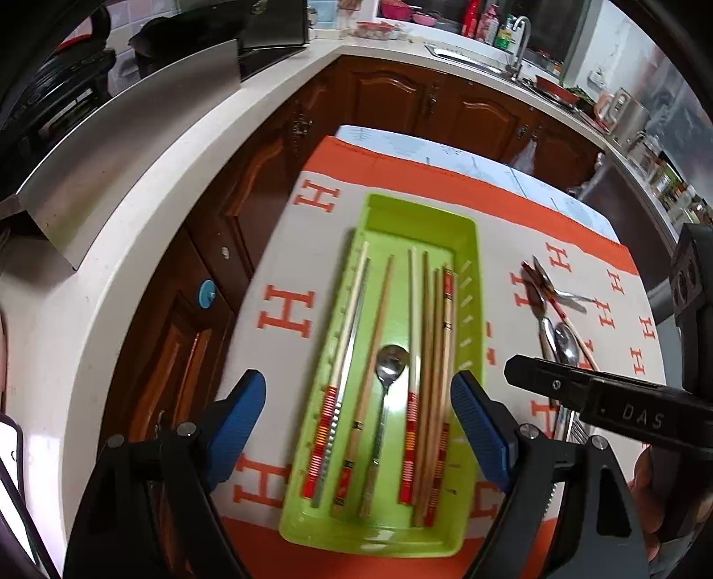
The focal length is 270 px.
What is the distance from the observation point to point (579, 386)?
9.4 centimetres

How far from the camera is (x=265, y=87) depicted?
0.299 meters

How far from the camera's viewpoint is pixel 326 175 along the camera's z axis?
1.059 ft

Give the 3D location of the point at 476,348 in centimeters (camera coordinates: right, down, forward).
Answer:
(9.5, 3.7, 19.8)

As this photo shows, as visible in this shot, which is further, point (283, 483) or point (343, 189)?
point (343, 189)

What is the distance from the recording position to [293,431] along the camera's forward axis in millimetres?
189

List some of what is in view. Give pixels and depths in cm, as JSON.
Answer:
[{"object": "small spoon", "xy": [390, 370], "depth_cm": 21.0}, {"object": "chopsticks", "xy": [428, 356], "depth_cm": 22.6}, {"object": "green tray", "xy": [470, 285], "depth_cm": 23.5}, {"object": "table", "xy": [450, 149], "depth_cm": 42.8}]

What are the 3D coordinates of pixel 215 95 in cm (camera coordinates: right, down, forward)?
(-18.1, -27.0, 24.7)

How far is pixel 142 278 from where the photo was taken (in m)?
0.164

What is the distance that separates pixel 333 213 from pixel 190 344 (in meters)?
0.241

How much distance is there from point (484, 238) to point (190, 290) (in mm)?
359

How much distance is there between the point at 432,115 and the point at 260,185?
0.720 metres

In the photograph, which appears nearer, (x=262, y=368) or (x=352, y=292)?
(x=262, y=368)

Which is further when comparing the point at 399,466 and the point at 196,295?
the point at 196,295

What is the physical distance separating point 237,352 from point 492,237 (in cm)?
31.8

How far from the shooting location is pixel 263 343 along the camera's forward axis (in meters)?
0.220

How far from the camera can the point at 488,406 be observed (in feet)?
0.271

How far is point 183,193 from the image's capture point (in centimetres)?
19.4
